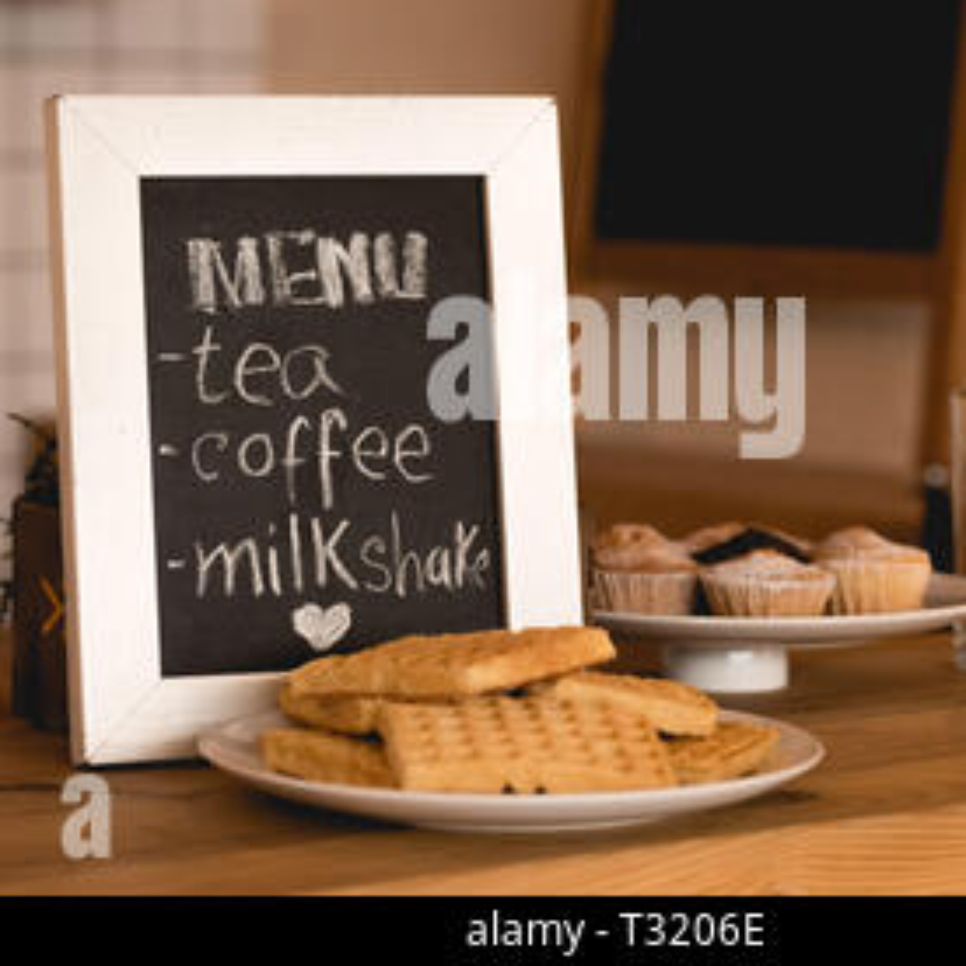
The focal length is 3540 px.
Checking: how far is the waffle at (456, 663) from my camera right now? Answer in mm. 1448 mm
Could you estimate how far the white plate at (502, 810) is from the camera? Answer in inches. 54.0 in
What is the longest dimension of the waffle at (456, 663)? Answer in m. 0.135 m
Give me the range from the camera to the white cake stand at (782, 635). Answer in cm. 165.9 cm
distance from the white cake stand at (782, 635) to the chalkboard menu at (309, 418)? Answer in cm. 25.7 cm
